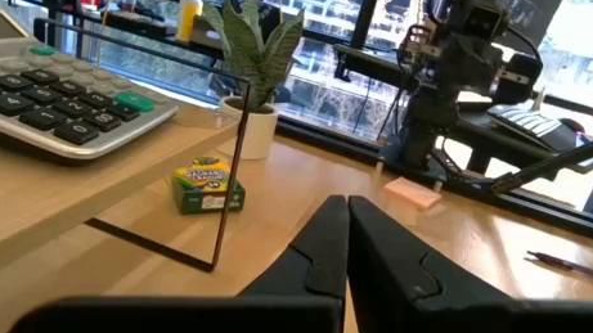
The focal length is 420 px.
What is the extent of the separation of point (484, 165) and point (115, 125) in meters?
0.977

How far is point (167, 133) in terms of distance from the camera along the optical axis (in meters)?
0.265

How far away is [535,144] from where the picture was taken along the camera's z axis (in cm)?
96.3

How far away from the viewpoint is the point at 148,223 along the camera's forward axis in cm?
43.2

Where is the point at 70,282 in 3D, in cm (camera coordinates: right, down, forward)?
(-17.6, 9.0, 33.3)

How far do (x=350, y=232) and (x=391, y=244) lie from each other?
12 millimetres

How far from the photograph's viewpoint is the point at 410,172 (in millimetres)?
738

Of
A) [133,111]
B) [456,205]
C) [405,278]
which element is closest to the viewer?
[405,278]

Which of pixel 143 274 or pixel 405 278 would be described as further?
pixel 143 274

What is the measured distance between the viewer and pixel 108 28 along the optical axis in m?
2.236

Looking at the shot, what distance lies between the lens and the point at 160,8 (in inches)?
114.01

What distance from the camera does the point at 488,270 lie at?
19.94 inches

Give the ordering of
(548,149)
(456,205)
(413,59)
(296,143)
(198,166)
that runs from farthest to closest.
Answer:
(548,149) > (296,143) > (456,205) > (413,59) > (198,166)

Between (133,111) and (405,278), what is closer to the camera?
(405,278)

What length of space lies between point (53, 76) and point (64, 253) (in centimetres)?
18.0

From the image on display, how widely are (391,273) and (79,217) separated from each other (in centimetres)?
15.4

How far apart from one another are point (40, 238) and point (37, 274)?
0.209 metres

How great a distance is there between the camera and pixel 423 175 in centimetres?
73.1

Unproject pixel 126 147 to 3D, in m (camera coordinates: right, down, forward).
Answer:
(-0.092, -0.011, 0.228)

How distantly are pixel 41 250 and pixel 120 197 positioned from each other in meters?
0.211

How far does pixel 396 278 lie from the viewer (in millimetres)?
64

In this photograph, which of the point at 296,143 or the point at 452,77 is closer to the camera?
the point at 452,77

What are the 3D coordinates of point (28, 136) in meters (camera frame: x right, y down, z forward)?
(-0.119, -0.013, 0.187)
